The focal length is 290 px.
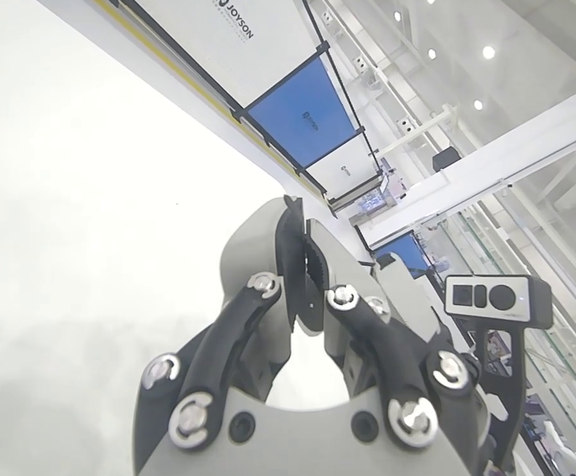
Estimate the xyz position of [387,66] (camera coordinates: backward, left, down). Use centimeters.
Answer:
(-428.8, -162.8, -279.8)

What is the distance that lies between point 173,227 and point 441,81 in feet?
16.254

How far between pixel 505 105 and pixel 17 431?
14.700ft

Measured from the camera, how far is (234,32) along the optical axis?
4.829 feet

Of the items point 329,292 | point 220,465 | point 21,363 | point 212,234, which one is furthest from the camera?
point 212,234

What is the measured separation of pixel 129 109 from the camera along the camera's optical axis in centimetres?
31.9

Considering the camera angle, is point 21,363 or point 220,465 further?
point 21,363

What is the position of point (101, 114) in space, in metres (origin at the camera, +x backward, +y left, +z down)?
(-0.278, 0.186, -0.125)

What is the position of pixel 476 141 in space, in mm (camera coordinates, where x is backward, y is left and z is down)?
(-3795, -2639, -1364)

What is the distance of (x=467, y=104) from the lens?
12.275ft

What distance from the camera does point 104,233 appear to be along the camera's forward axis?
0.236 meters

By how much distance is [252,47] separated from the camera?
1.575 metres

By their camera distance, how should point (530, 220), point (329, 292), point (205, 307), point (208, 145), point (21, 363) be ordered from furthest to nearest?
point (530, 220), point (208, 145), point (205, 307), point (21, 363), point (329, 292)

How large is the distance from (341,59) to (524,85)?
2.621 m

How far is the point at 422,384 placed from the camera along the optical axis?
6.8cm

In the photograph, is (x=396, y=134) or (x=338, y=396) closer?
(x=338, y=396)

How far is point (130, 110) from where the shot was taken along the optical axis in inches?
12.62

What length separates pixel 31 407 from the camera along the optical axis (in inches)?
6.46

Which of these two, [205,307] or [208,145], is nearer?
[205,307]

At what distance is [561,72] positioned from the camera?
2468 millimetres

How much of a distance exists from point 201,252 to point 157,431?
0.918 feet

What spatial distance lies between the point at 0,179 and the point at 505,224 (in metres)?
5.137

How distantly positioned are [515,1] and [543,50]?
60.4cm
